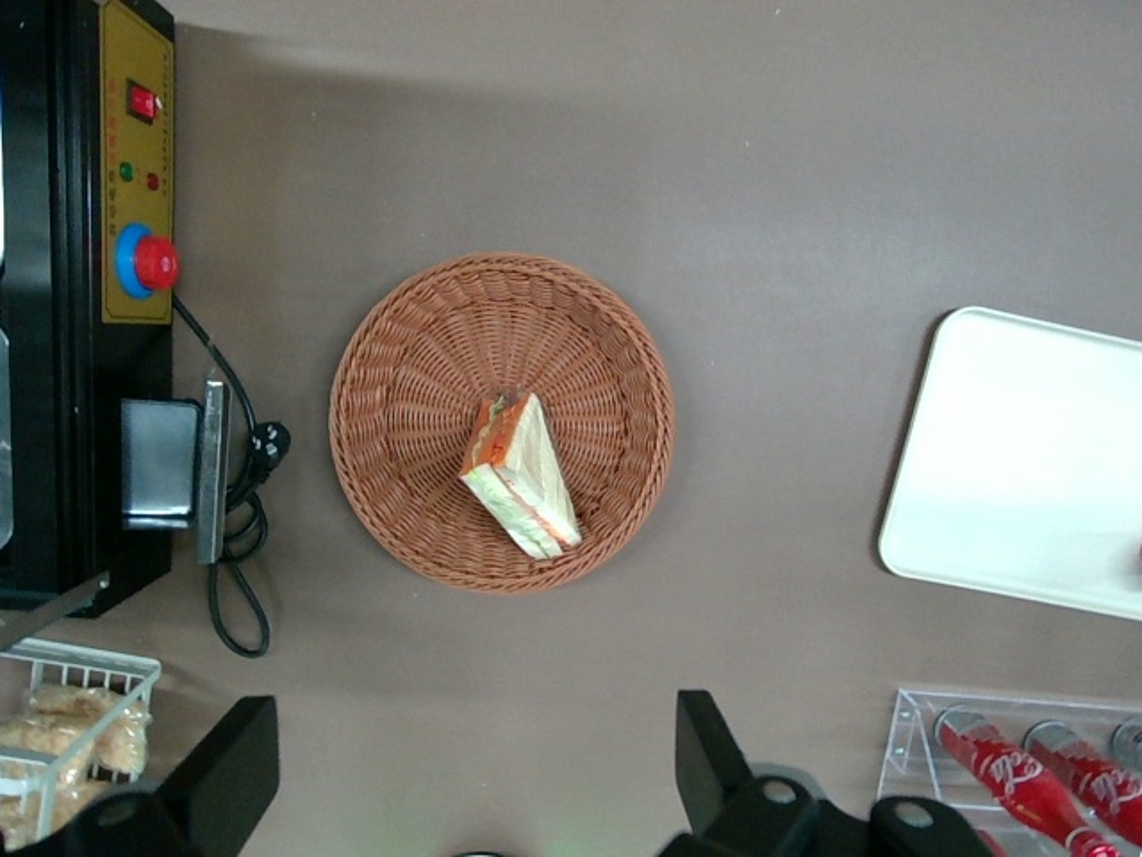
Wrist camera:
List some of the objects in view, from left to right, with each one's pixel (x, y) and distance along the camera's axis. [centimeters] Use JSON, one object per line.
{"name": "white wire basket", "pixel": [29, 779], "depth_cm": 48.0}
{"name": "packaged bread", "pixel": [52, 734], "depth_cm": 57.3}
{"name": "black electric oven", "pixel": [86, 86], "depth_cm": 46.2}
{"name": "packaged bread", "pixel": [122, 747], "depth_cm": 60.5}
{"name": "round wicker basket", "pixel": [413, 377], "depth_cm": 61.6}
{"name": "wrapped sandwich", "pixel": [511, 465], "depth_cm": 52.0}
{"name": "clear plastic bin", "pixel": [914, 763], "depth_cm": 71.0}
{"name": "white tray", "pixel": [1019, 474], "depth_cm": 66.6}
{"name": "red soda bottle", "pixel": [1028, 791], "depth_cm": 59.6}
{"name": "red soda bottle", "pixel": [1112, 791], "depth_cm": 63.4}

